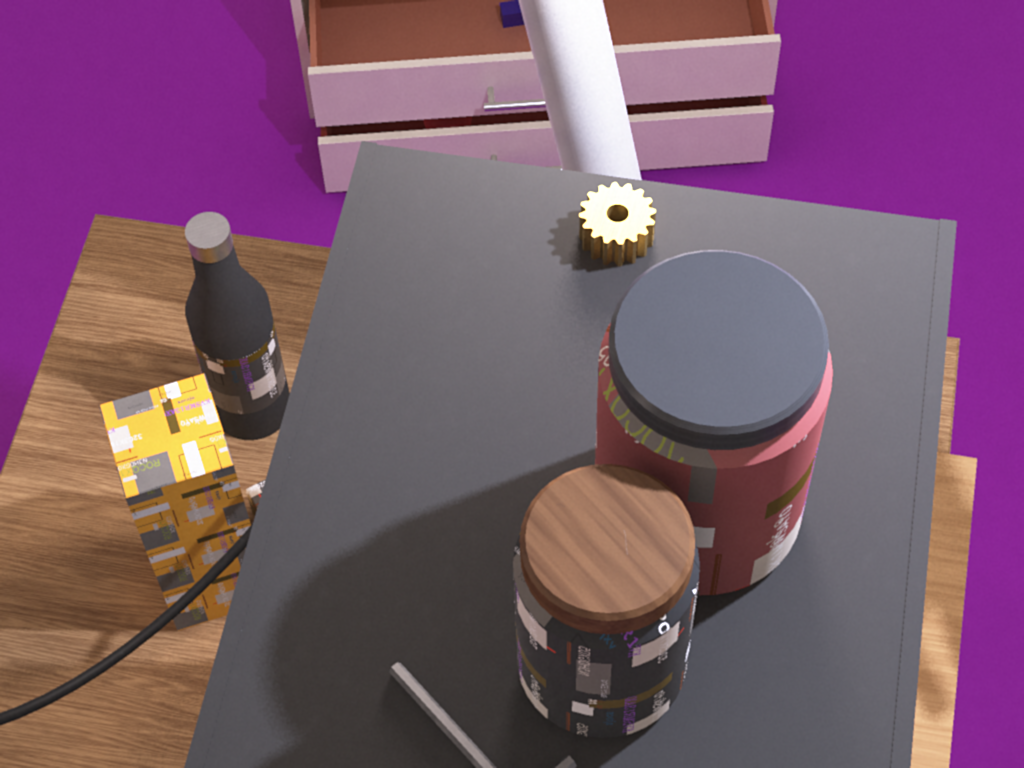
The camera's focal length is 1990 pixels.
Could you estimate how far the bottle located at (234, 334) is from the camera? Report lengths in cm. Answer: Roughly 138.9cm.
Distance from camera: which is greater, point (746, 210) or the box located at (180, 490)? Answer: The box located at (180, 490) is further away.
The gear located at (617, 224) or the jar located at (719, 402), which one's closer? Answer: The jar.
